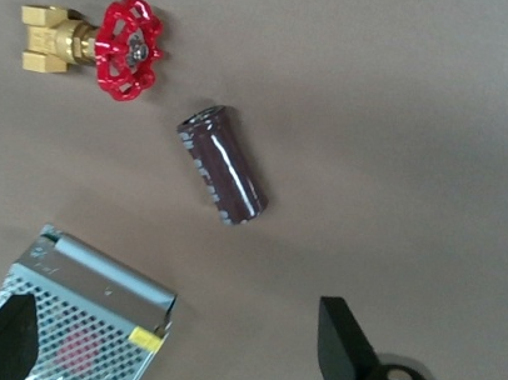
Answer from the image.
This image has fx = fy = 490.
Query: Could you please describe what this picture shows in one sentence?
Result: A brass valve with a red handwheel, a dark brown cylindrical capacitor and a perforated metal box lie on a plain greyish surface, with black gripper fingers at the bottom edge.
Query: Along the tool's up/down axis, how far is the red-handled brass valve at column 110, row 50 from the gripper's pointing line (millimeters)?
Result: 98 mm up
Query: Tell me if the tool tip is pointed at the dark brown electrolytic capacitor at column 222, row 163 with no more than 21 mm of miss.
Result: No
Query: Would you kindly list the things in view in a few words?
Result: Valve, capacitor, perforated metal box, gripper fingers
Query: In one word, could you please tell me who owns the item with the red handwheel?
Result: Unknown
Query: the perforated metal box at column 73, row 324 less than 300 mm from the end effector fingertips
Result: Yes
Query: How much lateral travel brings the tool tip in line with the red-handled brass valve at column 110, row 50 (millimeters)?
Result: 35 mm left
